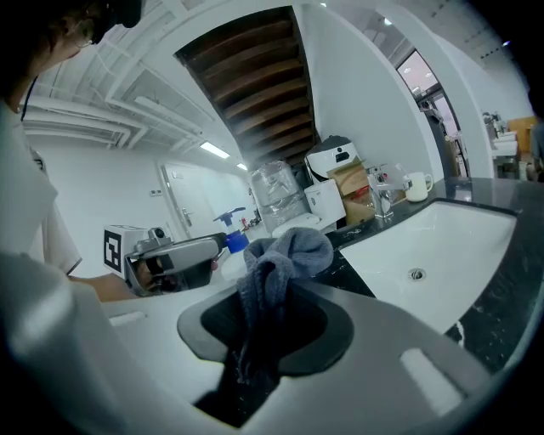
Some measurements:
does the spot at (229, 167) exceed 30ft in distance from the camera No.
what is distance of the spot at (308, 200) to the camera
Use feet. Its depth is about 4.0ft.
I want to know how far the spot at (189, 201) is from the camera. Use feet. Somewhere near 7.0ft.
Would you say the spot at (253, 230) is behind the spot at (212, 175), depth-wise, from the camera's view? Yes.
